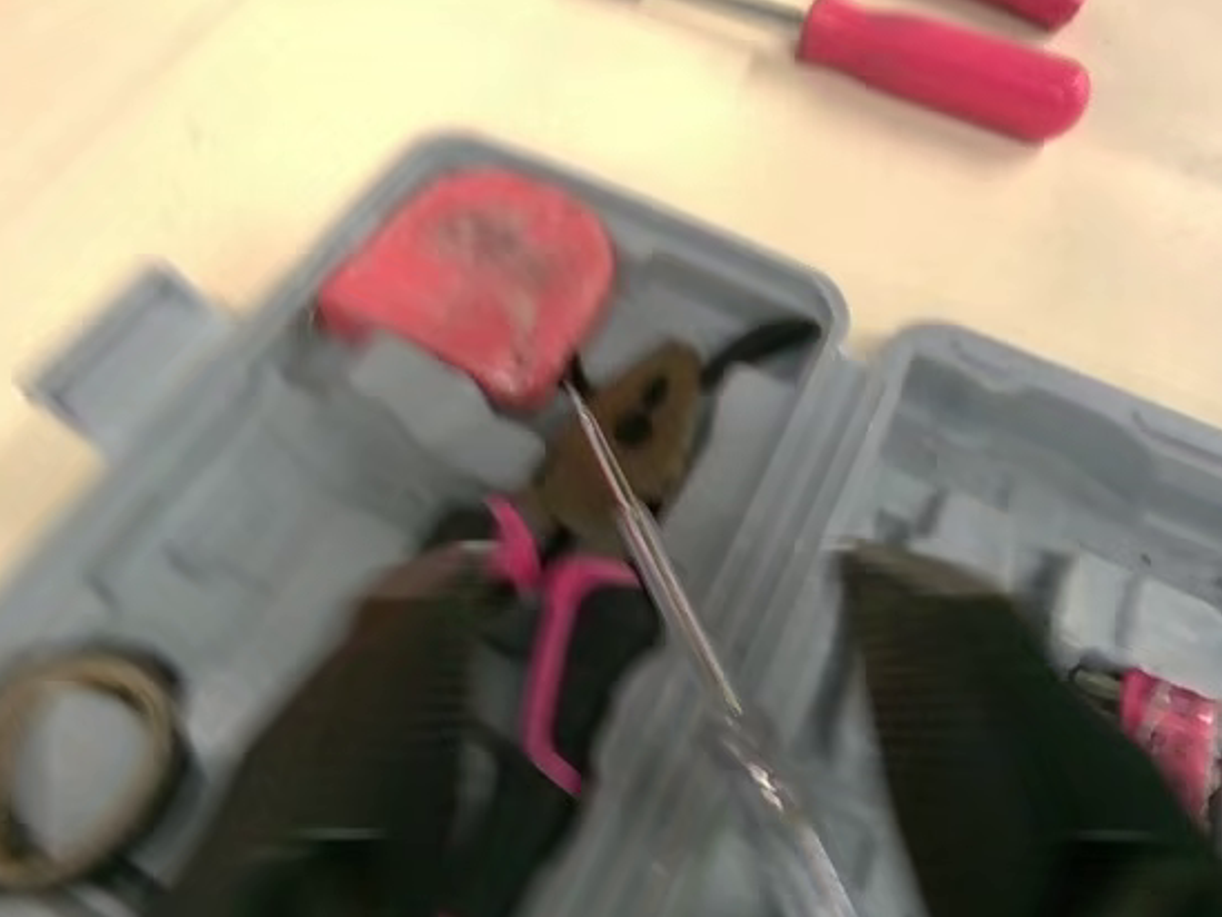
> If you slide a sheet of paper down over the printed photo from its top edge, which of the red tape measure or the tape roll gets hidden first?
the red tape measure
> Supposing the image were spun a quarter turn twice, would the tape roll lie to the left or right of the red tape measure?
right
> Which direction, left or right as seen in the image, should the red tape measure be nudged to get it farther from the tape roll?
right
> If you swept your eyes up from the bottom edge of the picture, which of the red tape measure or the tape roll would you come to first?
the tape roll
